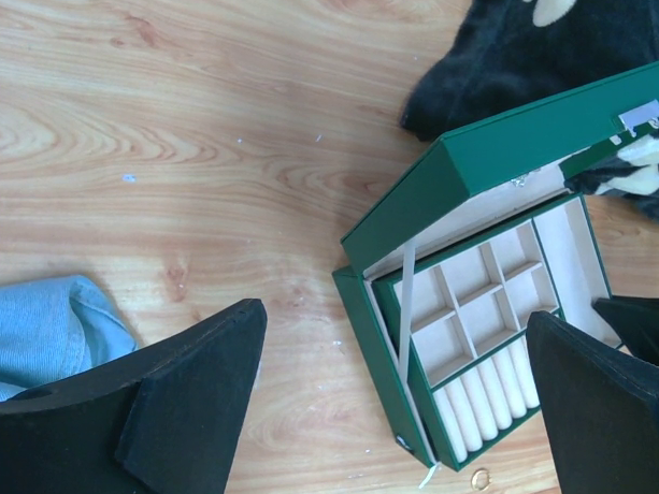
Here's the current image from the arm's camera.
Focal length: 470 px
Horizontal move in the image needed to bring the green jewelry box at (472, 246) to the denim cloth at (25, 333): left.
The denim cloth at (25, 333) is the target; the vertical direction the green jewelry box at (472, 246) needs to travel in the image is down.
